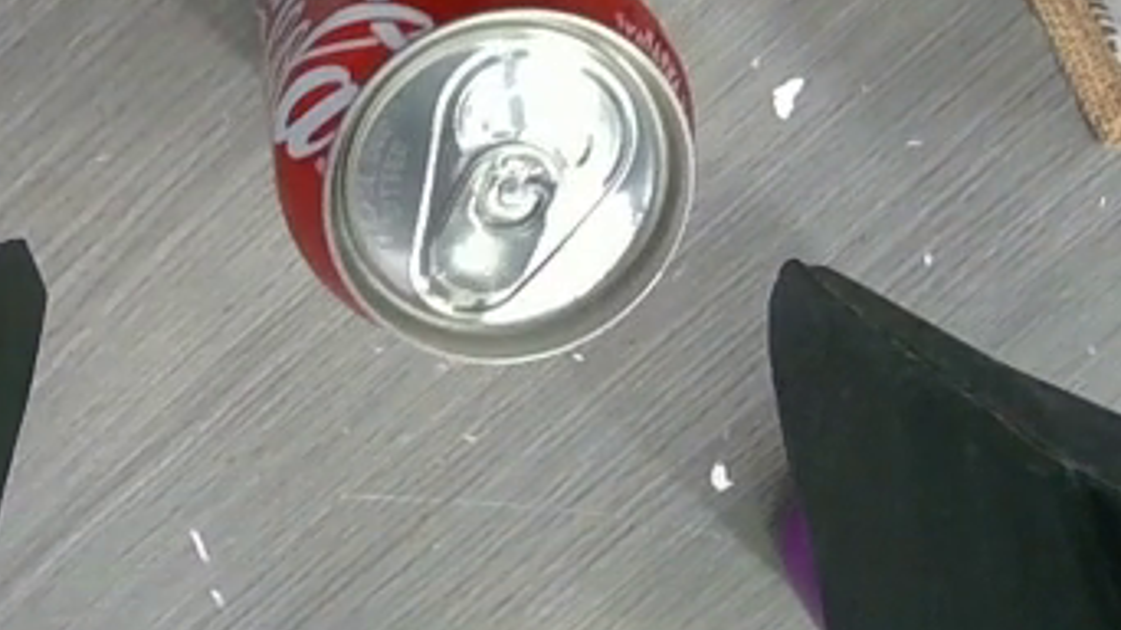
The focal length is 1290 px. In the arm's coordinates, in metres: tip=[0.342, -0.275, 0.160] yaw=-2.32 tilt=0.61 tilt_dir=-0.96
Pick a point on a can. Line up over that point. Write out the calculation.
Can: at (480, 109)
Spot straight below the gripper: (371, 179)
Gap right in the image ≈ 0.015 m
Gap up in the image ≈ 0.010 m
Image right, in the arm's axes = (cos(yaw), sin(yaw)) = (cos(-2.32), sin(-2.32)) = (-0.681, -0.732)
Image up, in the arm's axes = (-sin(yaw), cos(yaw)) = (0.732, -0.681)
Move = gap right * image right + gap up * image up = 0.015 * (-0.681, -0.732) + 0.010 * (0.732, -0.681) = (-0.003, -0.018) m
Target = tip + move = (0.342, -0.275) + (-0.003, -0.018) = (0.339, -0.293) m
Length of the move = sqrt((-0.003)^2 + (-0.018)^2) = 0.018 m
Lined up to begin with (within 0.02 m)? 0.018 < 0.02, so yes
